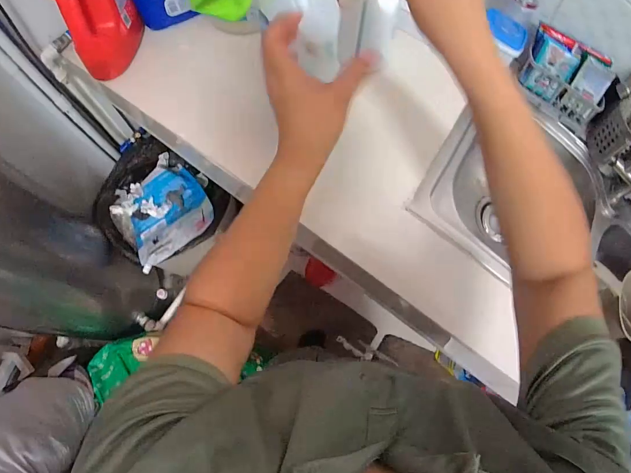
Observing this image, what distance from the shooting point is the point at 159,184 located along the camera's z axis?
96.0 cm

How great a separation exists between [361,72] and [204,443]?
0.979ft

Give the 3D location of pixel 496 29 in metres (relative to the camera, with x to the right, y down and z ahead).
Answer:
(0.361, -0.377, 0.524)

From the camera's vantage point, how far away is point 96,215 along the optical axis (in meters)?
0.87

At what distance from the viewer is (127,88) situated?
2.115 ft

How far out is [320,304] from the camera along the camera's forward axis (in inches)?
50.31

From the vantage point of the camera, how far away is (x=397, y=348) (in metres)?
1.28

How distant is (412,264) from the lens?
1.760 feet

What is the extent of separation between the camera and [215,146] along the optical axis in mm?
747

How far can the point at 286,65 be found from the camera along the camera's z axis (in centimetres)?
27.2

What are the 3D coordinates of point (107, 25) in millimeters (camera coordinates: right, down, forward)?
(-367, -385, 479)

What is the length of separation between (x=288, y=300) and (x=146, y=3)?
1.02 m

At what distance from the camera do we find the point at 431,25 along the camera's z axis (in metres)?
0.20

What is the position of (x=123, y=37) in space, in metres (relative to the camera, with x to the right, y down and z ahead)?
(-0.357, -0.381, 0.525)
